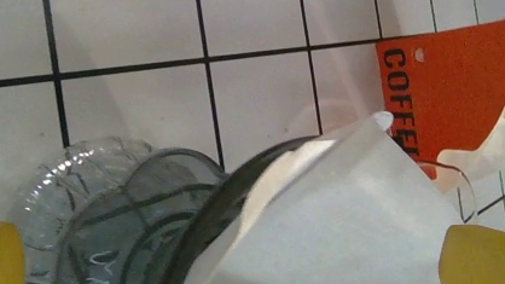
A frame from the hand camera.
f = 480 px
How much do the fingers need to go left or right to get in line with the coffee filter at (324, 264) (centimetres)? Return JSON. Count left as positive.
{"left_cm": -3.0}
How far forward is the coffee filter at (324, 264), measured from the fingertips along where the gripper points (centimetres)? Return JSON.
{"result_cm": 3.9}
